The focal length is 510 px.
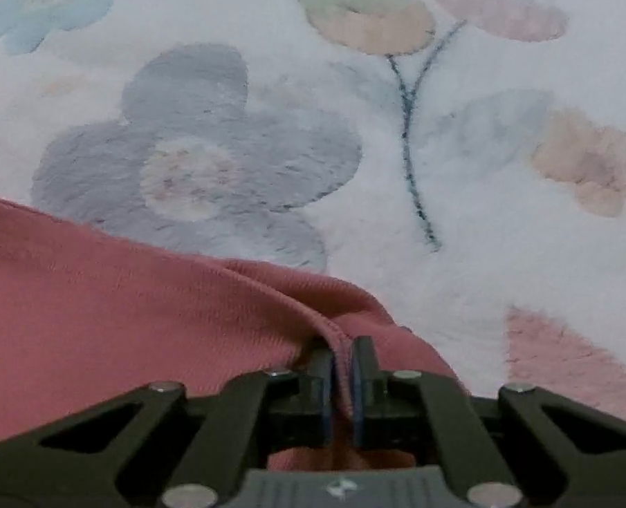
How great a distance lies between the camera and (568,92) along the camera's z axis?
26.3cm

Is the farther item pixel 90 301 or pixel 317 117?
pixel 317 117

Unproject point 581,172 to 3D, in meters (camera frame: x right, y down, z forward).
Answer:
(0.133, -0.039, 0.231)

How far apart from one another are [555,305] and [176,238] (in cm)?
16.3

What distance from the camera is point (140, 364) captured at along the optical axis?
0.542ft

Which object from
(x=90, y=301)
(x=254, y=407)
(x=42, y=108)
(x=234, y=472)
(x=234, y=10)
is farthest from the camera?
(x=234, y=10)

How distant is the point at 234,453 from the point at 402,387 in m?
0.040

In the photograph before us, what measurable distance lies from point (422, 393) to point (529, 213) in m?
0.157

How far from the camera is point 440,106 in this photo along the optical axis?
256 mm

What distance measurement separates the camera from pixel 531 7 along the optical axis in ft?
1.023

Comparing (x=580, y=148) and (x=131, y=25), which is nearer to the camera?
(x=580, y=148)

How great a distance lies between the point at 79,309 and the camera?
17.7 centimetres

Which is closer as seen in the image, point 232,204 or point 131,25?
point 232,204

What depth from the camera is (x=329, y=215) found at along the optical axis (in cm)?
22.4

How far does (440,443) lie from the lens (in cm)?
7.2

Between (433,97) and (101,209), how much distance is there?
0.179 meters

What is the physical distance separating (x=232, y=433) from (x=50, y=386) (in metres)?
0.118

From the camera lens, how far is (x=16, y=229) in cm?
18.9

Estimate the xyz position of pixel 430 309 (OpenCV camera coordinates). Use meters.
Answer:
(0.045, 0.022, 0.198)

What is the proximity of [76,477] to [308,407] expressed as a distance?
4.8cm

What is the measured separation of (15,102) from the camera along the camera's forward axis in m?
0.280

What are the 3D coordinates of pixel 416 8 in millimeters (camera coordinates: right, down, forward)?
(66, -159, 306)

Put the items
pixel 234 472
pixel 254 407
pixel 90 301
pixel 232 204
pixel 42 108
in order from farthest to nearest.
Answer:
pixel 42 108, pixel 232 204, pixel 90 301, pixel 254 407, pixel 234 472
